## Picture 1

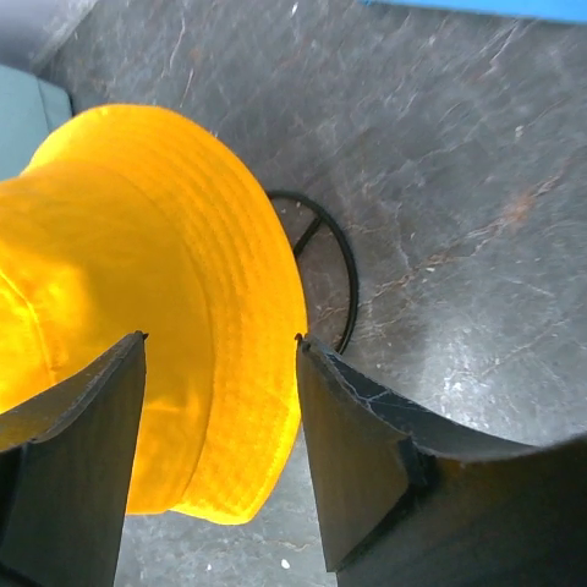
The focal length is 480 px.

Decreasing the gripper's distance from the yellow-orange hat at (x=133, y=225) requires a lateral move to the left.
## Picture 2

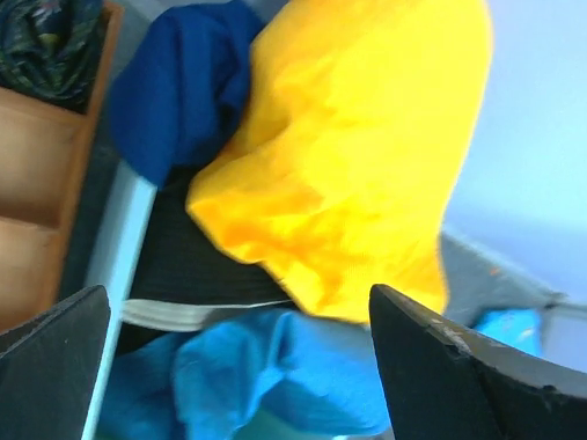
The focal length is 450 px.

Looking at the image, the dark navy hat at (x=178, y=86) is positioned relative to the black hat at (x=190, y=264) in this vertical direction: up.
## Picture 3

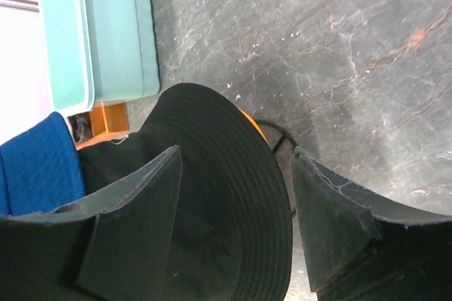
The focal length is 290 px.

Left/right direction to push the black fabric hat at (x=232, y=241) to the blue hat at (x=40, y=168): left.
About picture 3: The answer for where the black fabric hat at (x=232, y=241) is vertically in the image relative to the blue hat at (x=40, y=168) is down.
